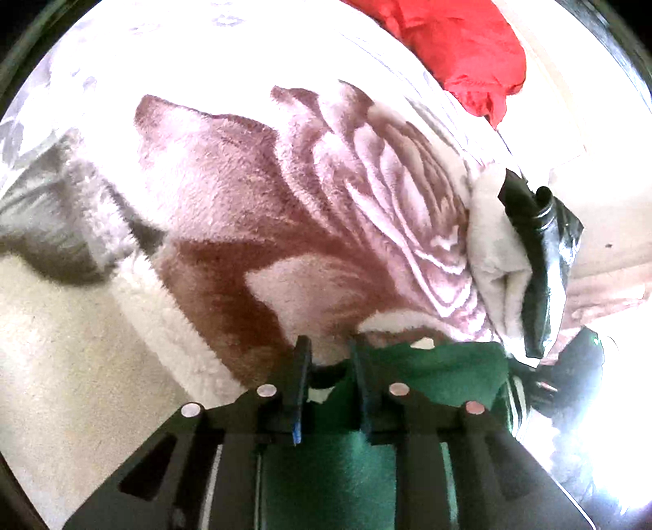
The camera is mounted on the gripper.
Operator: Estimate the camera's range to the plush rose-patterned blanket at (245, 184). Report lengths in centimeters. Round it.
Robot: 16 cm
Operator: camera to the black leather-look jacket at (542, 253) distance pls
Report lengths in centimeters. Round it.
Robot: 22 cm
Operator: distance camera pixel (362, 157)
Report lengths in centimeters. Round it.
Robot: 23 cm
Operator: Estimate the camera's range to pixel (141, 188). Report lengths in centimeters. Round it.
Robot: 12 cm
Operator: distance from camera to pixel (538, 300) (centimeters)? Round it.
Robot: 26 cm
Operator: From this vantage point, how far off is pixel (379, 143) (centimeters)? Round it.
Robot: 25 cm
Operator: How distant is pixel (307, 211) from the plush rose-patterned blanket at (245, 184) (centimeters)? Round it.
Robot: 5 cm
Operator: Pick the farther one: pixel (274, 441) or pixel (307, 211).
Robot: Pixel (307, 211)
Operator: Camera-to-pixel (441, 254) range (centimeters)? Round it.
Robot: 28 cm
